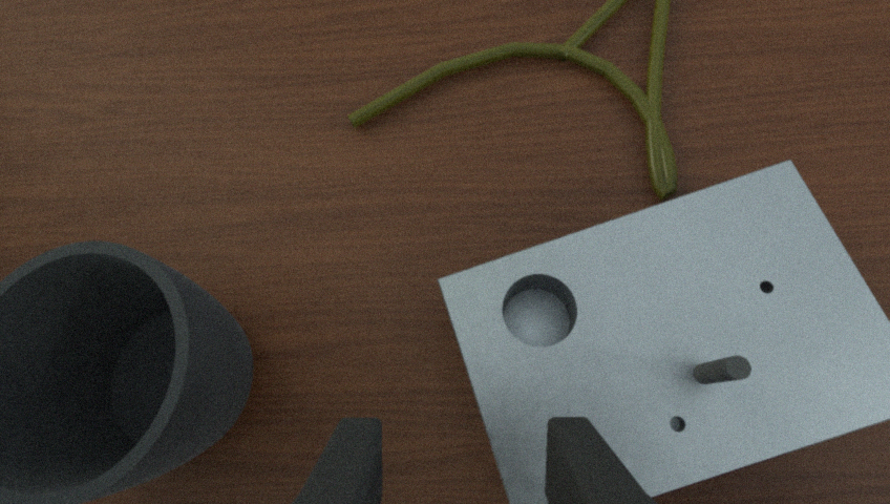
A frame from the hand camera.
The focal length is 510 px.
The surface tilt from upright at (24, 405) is 6 degrees.
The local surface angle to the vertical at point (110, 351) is 15 degrees.
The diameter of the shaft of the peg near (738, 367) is 0.6 centimeters.
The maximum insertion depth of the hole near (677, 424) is 0.6 centimeters.
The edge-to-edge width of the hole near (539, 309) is 2.5 centimeters.
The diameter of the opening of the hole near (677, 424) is 0.5 centimeters.
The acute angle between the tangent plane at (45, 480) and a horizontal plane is 87 degrees.
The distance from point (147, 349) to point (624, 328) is 19.4 centimeters.
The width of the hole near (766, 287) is 0.4 centimeters.
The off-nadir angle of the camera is 18 degrees.
